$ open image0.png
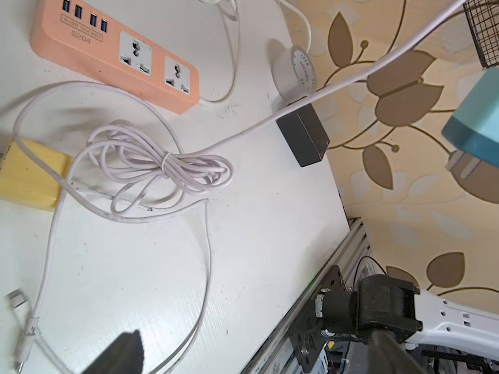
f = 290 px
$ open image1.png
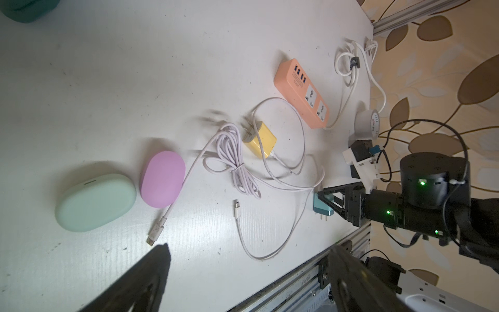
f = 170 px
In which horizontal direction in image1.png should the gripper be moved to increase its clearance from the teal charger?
right
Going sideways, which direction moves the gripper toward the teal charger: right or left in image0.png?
right
